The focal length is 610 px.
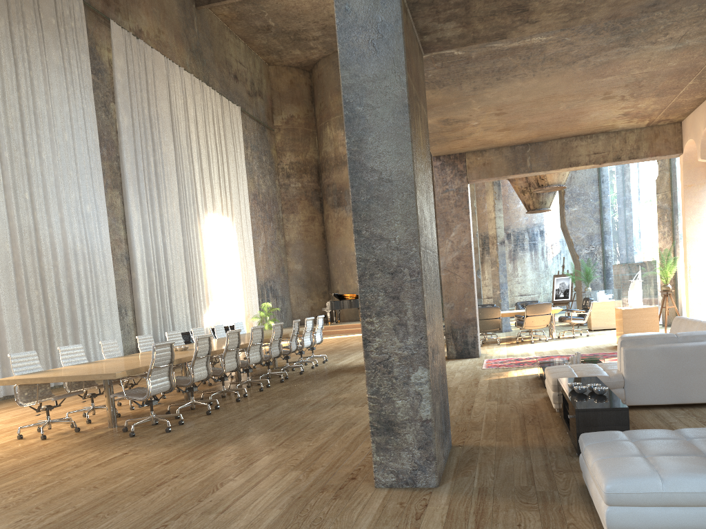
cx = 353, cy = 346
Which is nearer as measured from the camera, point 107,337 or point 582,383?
point 582,383

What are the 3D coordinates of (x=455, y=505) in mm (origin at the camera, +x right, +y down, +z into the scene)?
(634, 985, 3753)

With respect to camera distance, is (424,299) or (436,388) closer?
(424,299)

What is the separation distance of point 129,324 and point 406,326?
496 inches

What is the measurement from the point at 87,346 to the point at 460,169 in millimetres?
8760

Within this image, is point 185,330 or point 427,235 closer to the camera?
point 427,235

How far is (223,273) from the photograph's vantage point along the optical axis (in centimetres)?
2015

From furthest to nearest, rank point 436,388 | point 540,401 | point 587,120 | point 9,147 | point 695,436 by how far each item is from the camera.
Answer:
point 9,147
point 587,120
point 540,401
point 436,388
point 695,436

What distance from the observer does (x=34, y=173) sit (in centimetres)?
1218

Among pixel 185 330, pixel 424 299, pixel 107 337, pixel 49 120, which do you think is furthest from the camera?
pixel 185 330

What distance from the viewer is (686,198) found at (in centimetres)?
1050

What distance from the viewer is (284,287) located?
85.6ft

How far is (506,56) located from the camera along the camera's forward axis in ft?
22.0

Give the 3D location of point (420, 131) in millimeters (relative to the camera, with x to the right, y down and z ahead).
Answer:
(489, -1565, 4404)

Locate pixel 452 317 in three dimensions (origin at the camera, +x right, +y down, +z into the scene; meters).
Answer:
(1.91, -0.55, 11.60)

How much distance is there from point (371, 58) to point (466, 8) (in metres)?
0.85

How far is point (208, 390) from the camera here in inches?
401

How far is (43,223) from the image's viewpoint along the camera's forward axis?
12.3 meters

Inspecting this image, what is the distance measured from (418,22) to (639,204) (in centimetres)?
2565

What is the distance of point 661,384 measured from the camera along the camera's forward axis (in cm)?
587

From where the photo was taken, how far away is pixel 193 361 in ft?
25.1

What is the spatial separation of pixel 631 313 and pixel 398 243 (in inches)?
326

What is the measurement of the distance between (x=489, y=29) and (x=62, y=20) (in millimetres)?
12375
